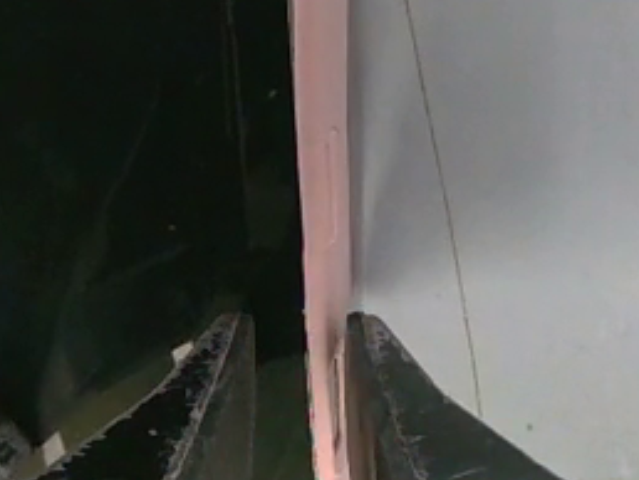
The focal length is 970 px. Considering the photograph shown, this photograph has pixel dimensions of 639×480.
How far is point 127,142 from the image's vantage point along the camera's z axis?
0.525 feet

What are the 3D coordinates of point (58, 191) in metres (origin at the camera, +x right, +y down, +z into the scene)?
(-0.047, -0.009, 0.172)

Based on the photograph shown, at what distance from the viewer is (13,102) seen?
16.8 centimetres

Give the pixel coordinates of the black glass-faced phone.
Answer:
[97,122]

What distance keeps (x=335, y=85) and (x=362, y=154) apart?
0.012 m

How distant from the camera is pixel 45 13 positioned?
0.155 meters

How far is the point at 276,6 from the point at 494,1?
3.0 centimetres

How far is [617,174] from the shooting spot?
132 millimetres

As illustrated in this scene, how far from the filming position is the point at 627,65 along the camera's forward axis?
4.92 inches

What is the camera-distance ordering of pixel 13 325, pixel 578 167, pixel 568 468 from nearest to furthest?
pixel 578 167 → pixel 568 468 → pixel 13 325

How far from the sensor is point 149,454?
9.0 cm

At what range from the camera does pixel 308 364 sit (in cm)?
16.4

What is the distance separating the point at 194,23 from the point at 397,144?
3.5 centimetres

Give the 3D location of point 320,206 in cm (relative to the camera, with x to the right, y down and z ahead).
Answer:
(0.0, -0.5, 15.0)

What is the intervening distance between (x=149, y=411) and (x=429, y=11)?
0.067 m

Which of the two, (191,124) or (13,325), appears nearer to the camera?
(191,124)

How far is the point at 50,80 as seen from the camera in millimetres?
162
